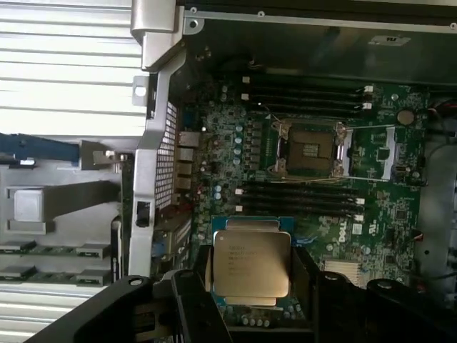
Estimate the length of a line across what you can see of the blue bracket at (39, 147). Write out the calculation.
Actual size ≈ 2.1 cm
Edge pixels: (38, 158), (40, 138)
Apparent size = sqrt((40 - 38)^2 + (158 - 138)^2) = 20 px
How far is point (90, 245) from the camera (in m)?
0.378
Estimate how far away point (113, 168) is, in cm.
37.9
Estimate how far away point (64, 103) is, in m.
0.385
